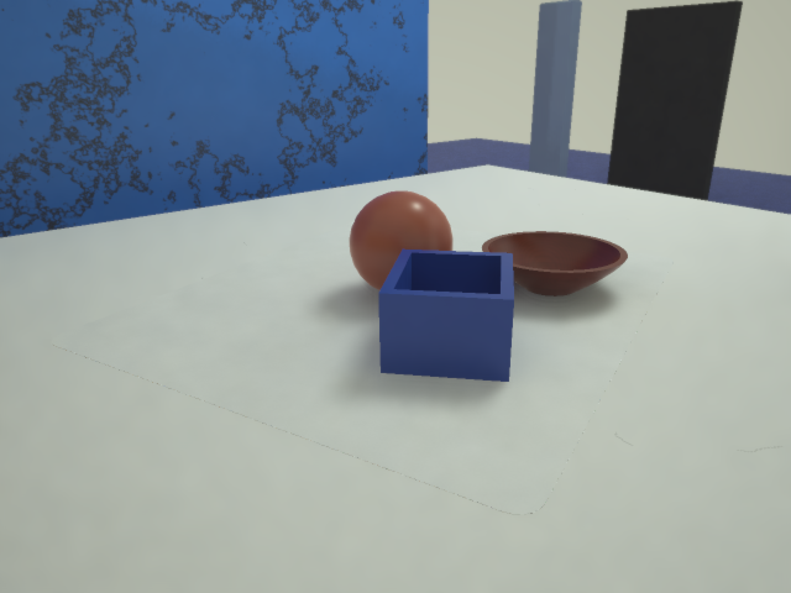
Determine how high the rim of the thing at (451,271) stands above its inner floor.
~0.037 m

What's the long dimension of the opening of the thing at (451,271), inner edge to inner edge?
~0.062 m

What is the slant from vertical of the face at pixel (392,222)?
~38°

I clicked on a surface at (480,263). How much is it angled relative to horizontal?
~90°

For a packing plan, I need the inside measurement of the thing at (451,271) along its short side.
~0.052 m

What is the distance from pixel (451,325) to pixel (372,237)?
~0.105 m

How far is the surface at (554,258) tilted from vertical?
~51°

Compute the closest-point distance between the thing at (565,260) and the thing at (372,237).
~0.022 m

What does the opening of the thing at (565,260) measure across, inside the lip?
~0.088 m

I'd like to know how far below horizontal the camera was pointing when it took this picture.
~21°

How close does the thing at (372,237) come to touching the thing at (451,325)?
~0.008 m

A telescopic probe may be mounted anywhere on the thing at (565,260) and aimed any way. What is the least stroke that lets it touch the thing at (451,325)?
~0.024 m

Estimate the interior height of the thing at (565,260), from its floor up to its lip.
~0.022 m

